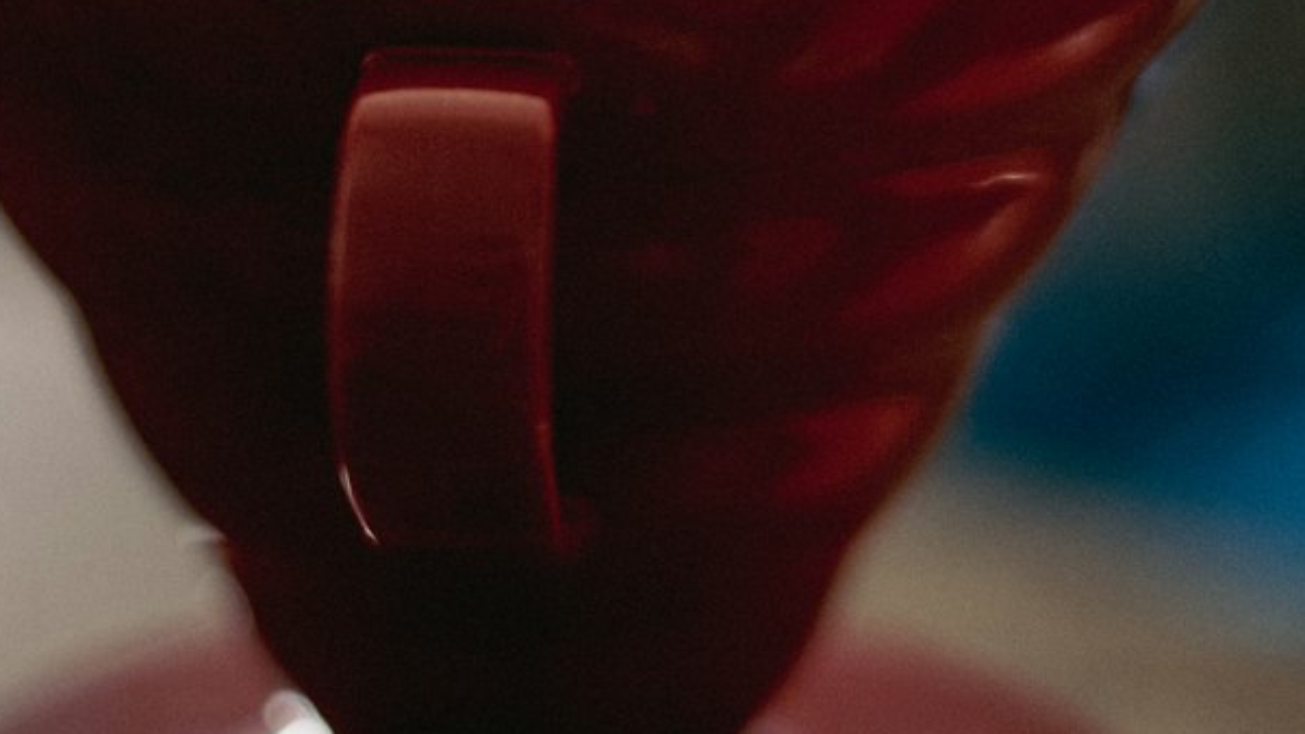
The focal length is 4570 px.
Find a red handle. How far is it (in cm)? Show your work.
Position in the image: (444, 302)
Edges: (444, 55), (444, 543)
Apparent size = 543 - 55 = 488 px
Physical size ~ 3.3 cm
Distance from the camera = focal length * physical size / apparent size = 4570 * 3.3 / 488 = 30.9 cm
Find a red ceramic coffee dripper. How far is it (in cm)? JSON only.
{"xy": [489, 211], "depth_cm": 30.8}
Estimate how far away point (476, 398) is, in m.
0.311
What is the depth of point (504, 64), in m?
0.314
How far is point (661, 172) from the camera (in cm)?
32.2
